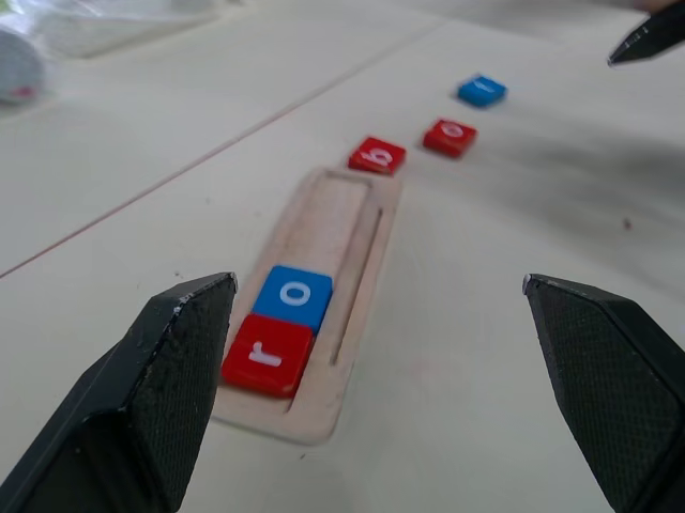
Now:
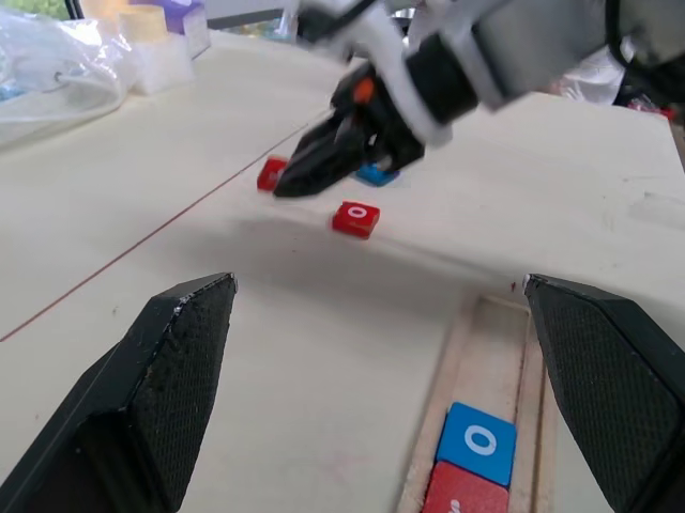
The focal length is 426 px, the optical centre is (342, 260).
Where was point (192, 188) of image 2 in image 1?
[285, 95]
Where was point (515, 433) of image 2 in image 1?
hidden
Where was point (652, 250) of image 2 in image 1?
out of view
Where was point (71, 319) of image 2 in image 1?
[169, 199]
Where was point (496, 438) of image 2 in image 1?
hidden
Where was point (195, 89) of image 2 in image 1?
[292, 2]
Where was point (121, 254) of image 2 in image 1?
[216, 149]
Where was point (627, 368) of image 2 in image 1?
on the gripper
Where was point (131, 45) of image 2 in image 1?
out of view
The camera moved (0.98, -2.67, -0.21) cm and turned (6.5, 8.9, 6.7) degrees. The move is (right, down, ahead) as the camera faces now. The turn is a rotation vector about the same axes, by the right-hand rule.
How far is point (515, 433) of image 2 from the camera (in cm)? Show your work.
Same point in image 1: hidden, so can't triangulate
Depth ≈ 19.3 cm
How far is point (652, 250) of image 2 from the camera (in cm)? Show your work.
Same point in image 1: out of view, so can't triangulate
Depth ≈ 32.4 cm
